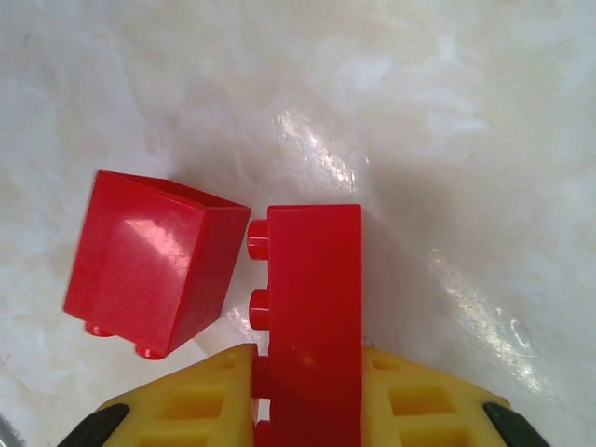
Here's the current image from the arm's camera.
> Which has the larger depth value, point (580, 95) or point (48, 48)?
Farther: point (48, 48)
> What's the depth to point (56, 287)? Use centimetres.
About 13.1 centimetres.
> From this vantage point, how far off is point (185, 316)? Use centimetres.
Depth: 9.1 centimetres.
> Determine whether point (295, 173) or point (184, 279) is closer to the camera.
That's point (184, 279).
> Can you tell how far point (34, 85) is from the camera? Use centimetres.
I'd say 12.9 centimetres.
